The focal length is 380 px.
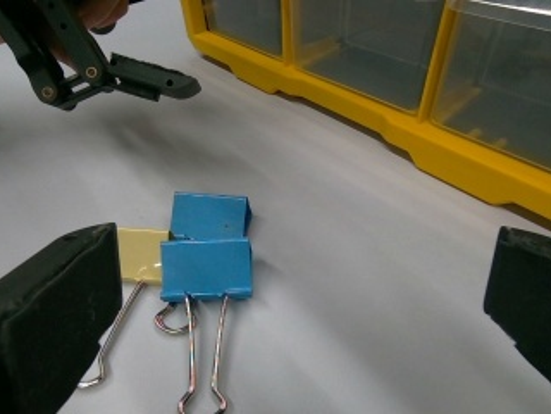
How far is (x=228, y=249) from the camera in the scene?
17.2cm

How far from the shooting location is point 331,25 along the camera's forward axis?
0.805 feet

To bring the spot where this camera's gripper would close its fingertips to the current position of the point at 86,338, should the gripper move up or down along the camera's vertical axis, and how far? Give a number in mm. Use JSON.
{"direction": "down", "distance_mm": 20}

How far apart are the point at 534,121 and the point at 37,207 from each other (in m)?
0.289

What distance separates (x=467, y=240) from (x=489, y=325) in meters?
0.047

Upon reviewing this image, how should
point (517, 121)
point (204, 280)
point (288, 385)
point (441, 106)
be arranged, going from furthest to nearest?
point (441, 106) → point (517, 121) → point (204, 280) → point (288, 385)

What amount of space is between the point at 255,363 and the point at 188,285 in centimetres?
4.5

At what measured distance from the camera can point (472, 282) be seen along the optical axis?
0.583 ft

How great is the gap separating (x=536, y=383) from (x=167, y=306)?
156 mm

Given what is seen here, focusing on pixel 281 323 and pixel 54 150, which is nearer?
pixel 281 323

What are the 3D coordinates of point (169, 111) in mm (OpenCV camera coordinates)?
(-89, -80, 311)

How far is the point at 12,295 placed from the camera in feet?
0.190

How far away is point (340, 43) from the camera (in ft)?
0.818

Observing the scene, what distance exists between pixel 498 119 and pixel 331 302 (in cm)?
13.0

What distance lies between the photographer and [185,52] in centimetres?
39.7

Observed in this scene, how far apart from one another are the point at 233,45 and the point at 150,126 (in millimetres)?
110

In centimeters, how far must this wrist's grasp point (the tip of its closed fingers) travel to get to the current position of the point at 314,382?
7.5

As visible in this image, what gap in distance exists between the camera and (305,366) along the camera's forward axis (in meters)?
0.155

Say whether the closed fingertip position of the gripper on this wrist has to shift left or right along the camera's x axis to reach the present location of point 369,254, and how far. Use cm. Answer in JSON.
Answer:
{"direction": "right", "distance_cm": 4.2}

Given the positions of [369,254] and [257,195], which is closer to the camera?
[369,254]

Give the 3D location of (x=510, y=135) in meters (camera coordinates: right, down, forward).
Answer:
(0.123, -0.037, 0.198)

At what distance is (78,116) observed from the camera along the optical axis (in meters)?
0.317

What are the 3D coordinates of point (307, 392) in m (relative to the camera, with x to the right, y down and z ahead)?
(0.012, 0.073, 0.148)

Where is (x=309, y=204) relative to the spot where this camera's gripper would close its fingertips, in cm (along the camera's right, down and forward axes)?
(1.4, -0.8, 10.8)

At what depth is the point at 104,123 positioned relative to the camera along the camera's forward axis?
0.998 ft

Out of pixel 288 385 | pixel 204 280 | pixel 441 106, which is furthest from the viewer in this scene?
pixel 441 106
